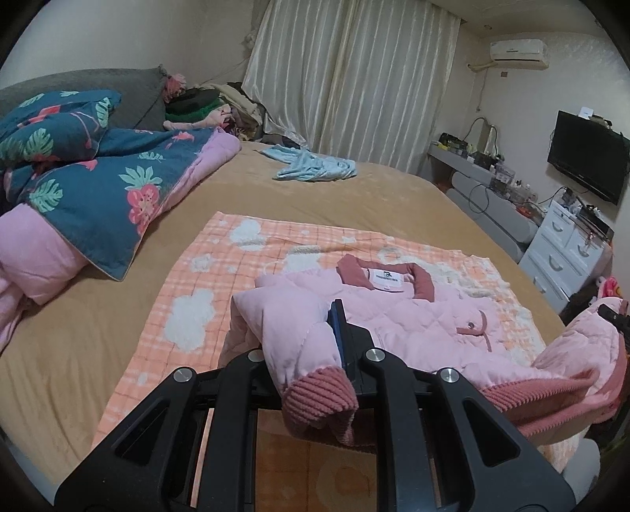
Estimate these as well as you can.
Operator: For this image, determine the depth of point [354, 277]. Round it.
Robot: ~51 centimeters
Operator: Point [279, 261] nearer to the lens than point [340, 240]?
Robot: yes
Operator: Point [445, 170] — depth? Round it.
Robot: ~251 centimeters
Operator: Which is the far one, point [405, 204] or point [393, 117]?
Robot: point [393, 117]
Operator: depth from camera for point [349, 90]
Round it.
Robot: ~220 centimeters
